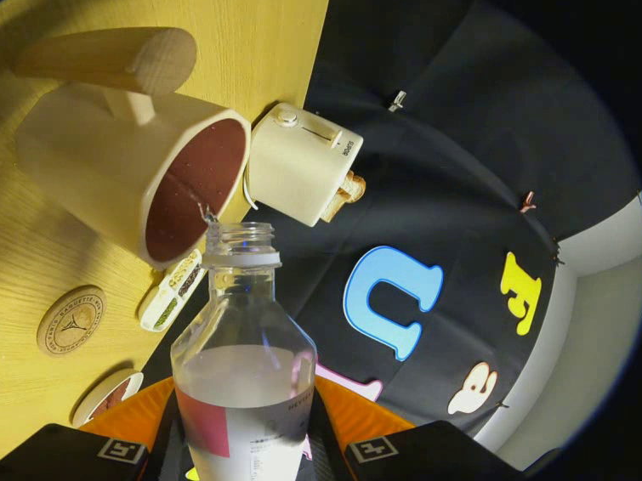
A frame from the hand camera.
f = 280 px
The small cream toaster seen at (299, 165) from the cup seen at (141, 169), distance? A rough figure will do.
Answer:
35 centimetres.
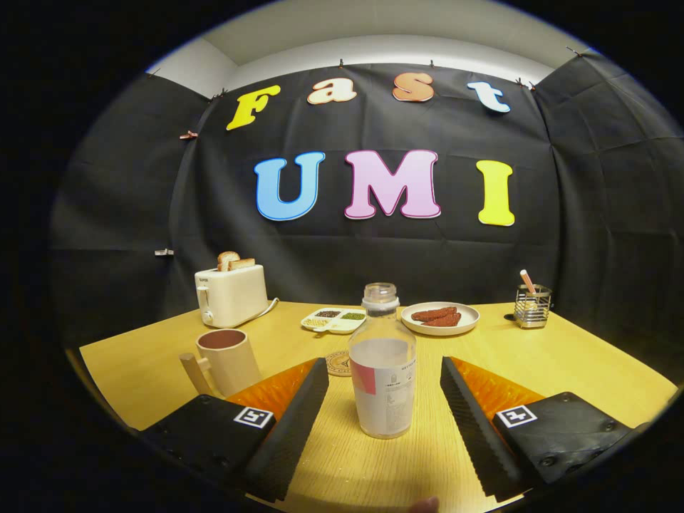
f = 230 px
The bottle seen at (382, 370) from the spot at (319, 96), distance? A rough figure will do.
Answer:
123 centimetres.
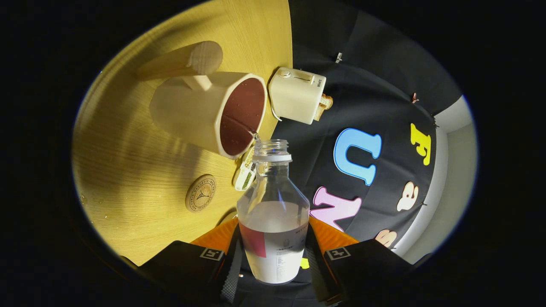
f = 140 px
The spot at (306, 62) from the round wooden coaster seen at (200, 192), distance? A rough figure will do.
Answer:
111 centimetres.
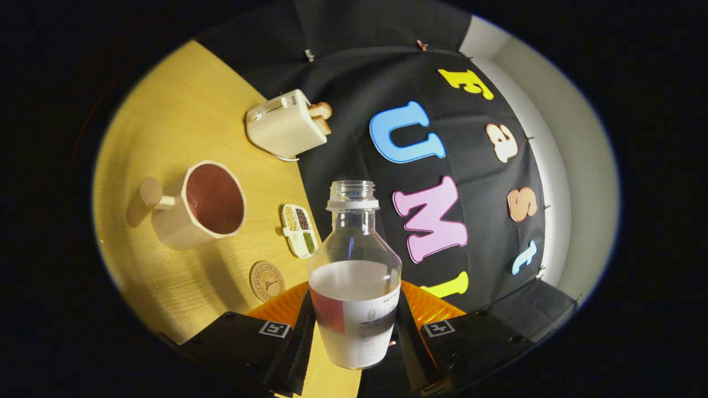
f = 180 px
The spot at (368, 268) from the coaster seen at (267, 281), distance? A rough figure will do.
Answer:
25 centimetres.
